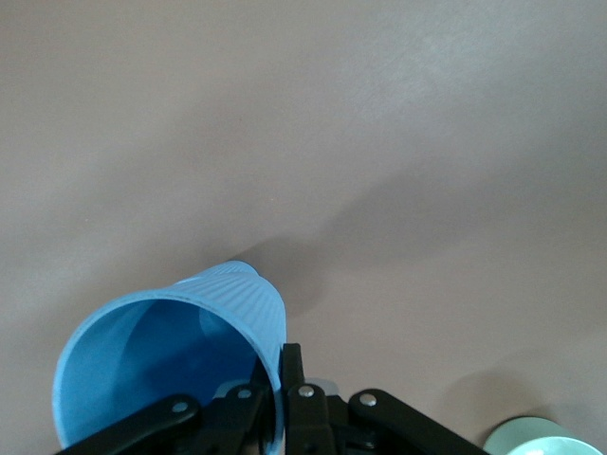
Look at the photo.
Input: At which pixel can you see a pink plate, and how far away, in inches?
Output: I can't see the pink plate here.
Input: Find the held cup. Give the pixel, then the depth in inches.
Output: 170,364, 7.9 inches
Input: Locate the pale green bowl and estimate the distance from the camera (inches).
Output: 536,438, 13.7 inches
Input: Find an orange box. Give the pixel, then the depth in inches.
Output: There isn't an orange box in this view.
